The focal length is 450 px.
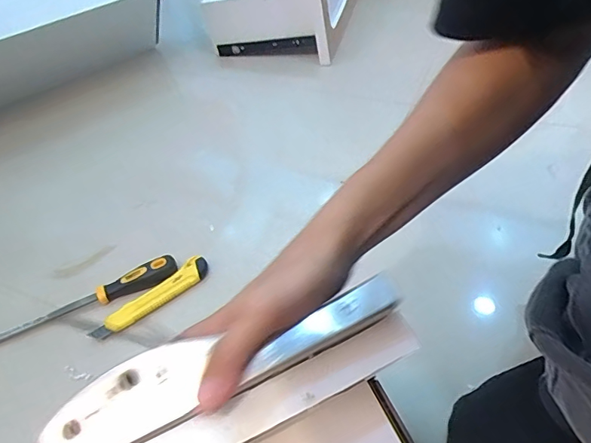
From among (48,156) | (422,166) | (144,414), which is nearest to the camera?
(144,414)

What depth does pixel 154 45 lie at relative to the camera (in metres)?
1.090

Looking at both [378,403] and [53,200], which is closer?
[378,403]

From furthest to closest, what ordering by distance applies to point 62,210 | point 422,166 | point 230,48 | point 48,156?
point 230,48
point 48,156
point 62,210
point 422,166

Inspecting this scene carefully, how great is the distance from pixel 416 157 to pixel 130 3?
0.783 metres

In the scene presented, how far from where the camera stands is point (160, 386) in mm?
235

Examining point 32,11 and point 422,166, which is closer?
point 422,166

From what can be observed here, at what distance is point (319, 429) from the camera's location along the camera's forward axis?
0.266 metres

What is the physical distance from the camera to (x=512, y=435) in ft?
1.378

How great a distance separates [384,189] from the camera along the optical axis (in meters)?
0.279

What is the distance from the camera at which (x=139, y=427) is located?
225 millimetres

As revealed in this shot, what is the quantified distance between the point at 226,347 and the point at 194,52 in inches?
38.42

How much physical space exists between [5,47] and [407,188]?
0.813 m

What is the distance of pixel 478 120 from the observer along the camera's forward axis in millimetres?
302

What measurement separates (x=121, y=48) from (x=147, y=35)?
6.6cm

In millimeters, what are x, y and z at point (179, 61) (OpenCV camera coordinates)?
(-269, -372, 1047)

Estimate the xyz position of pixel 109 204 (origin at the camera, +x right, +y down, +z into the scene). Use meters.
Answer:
(-0.297, -0.027, 0.714)

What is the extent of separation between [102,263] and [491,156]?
0.538 meters

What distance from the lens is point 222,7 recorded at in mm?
983

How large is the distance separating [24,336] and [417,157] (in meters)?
0.517

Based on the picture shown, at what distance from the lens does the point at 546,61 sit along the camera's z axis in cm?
30.6

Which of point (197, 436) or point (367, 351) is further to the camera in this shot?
point (367, 351)

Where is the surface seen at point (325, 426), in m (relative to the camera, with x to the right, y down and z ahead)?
(0.017, 0.120, 0.267)
